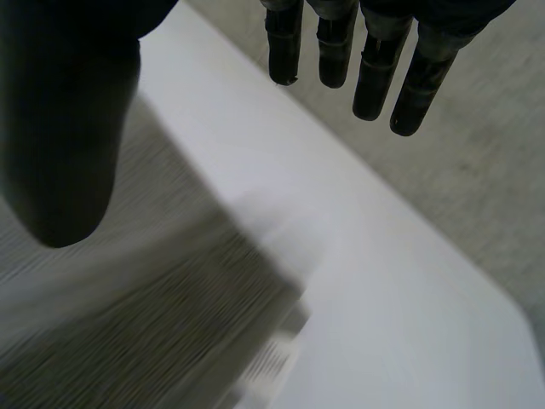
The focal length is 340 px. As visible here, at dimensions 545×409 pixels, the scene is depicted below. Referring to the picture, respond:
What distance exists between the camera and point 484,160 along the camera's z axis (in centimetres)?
51.6

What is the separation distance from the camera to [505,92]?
0.477m

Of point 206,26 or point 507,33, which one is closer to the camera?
point 507,33

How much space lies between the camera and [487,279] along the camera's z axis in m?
0.557

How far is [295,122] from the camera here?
1.838 feet

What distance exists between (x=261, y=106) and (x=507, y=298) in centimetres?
51.1

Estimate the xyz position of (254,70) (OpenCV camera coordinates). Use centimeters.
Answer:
(-2.8, -24.2, 61.7)

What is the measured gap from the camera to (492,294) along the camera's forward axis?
1.743 feet

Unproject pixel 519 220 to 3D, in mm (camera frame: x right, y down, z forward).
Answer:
(389, 29, 516)

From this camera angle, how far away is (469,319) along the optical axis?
1.453 feet

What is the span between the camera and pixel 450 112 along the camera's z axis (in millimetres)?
520

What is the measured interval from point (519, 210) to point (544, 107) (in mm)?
152

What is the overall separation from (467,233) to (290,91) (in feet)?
1.314

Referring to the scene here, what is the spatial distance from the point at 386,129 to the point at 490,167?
0.170 metres

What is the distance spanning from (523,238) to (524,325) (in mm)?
137

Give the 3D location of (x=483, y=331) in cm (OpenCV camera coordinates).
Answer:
(28.5, 17.2, 44.3)

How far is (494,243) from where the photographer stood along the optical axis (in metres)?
0.544

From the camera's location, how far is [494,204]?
0.527 m

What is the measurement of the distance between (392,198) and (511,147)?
0.601 ft
